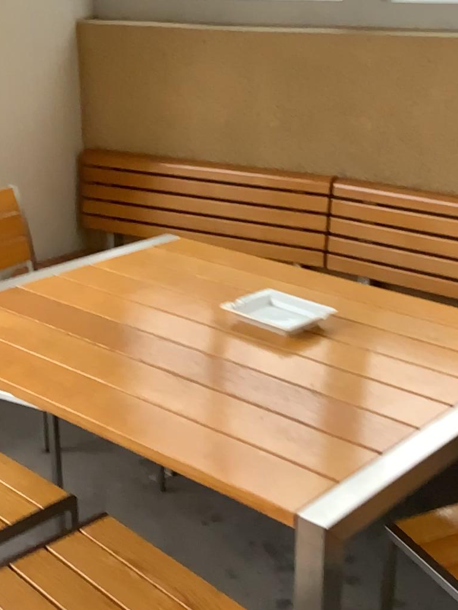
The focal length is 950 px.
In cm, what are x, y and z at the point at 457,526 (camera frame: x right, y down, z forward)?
(42, 41, 177)

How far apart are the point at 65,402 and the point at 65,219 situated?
2.14 metres

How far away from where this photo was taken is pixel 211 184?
333 centimetres

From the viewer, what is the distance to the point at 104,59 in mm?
3477

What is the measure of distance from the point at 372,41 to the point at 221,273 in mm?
1085

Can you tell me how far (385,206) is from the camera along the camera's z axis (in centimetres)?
298

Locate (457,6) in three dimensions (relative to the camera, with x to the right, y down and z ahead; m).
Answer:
(0.69, -0.91, 2.86)

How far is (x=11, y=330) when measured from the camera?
1.92m

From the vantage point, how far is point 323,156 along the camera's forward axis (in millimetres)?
3148

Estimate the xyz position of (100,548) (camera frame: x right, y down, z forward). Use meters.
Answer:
(-0.23, 0.44, 1.70)

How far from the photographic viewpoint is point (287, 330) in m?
1.94

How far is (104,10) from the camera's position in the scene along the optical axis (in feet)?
11.4

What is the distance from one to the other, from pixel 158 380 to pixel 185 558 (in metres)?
0.86

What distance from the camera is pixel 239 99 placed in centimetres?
326

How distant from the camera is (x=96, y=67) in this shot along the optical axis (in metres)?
3.51
